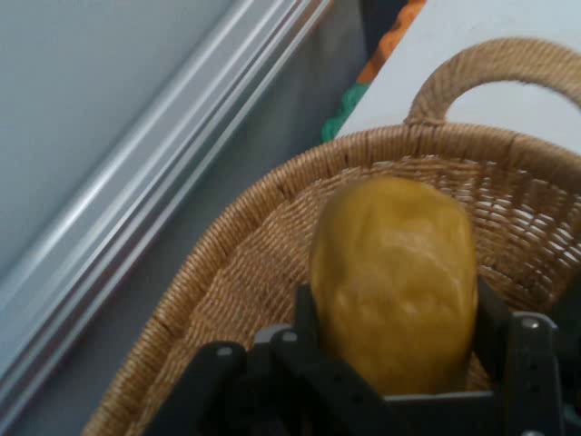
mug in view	NO
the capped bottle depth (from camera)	capped bottle not found
the spot at x=237, y=222 depth estimate	31 centimetres
measured depth of the spot at x=424, y=88	30 centimetres
farther target (the fruit, the spot at x=56, y=292)	the spot at x=56, y=292
